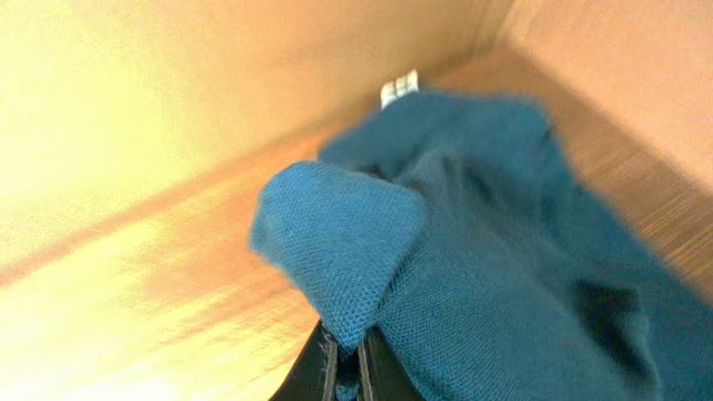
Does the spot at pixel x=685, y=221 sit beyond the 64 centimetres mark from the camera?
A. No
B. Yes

A

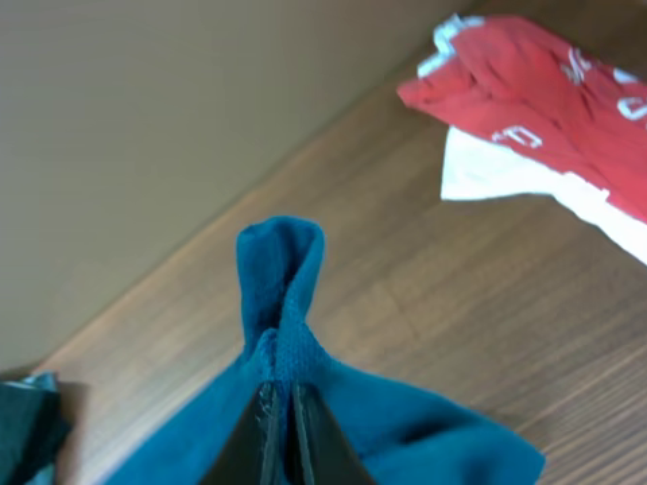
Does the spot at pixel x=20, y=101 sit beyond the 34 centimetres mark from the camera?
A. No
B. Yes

B

